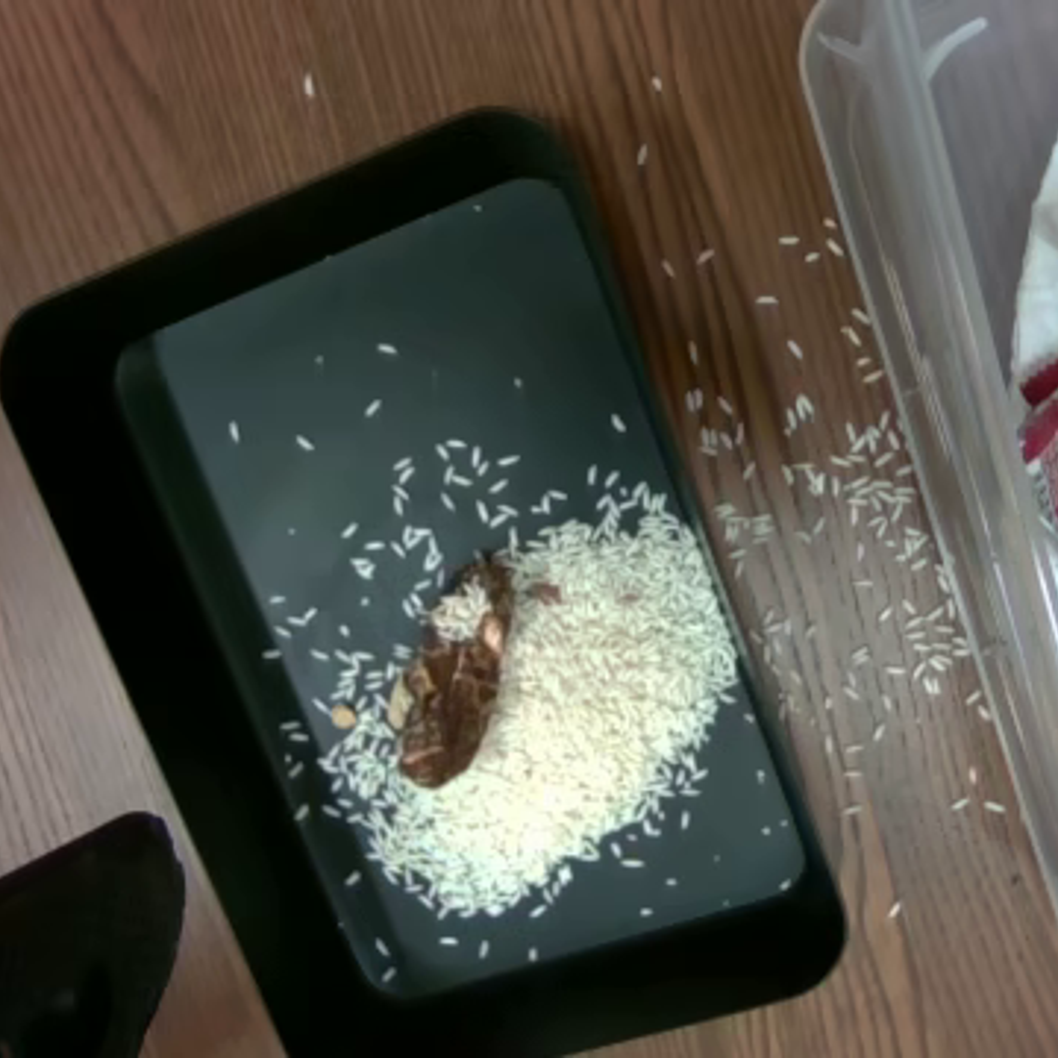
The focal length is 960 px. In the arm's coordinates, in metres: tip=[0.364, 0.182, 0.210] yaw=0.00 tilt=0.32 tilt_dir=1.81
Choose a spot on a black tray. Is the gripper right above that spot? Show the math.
Black tray: at (433, 254)
Where the gripper would land: (691, 545)
Error right in the picture: about -0.082 m
Error up in the picture: about 0.090 m
Picture right, in the arm's axes = (cos(yaw), sin(yaw)) = (cos(0.00), sin(0.00)) = (1.000, 0.000)
Picture up, in the arm's axes = (-sin(yaw), cos(yaw)) = (0.000, 1.000)
Move = error right * picture right + error up * picture up = -0.082 * (1.000, 0.000) + 0.090 * (0.000, 1.000) = (-0.082, 0.090) m
Goal = tip + move = (0.364, 0.182) + (-0.082, 0.090) = (0.282, 0.272) m
Distance to move = sqrt((-0.082)^2 + 0.090^2) = 0.122 m
Lined up (within 0.02 m)? 0.122 >= 0.02, so no
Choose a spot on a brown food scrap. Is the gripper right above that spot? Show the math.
Brown food scrap: at (451, 680)
Where the gripper would land: (691, 545)
Error right in the picture: about -0.073 m
Error up in the picture: about -0.041 m
Picture right, in the arm's axes = (cos(yaw), sin(yaw)) = (cos(0.00), sin(0.00)) = (1.000, 0.000)
Picture up, in the arm's axes = (-sin(yaw), cos(yaw)) = (0.000, 1.000)
Move = error right * picture right + error up * picture up = -0.073 * (1.000, 0.000) + (-0.041) * (0.000, 1.000) = (-0.073, -0.041) m
Goal = tip + move = (0.364, 0.182) + (-0.073, -0.041) = (0.291, 0.141) m
Distance to move = sqrt((-0.073)^2 + (-0.041)^2) = 0.084 m
Lined up (within 0.02 m)? 0.084 >= 0.02, so no
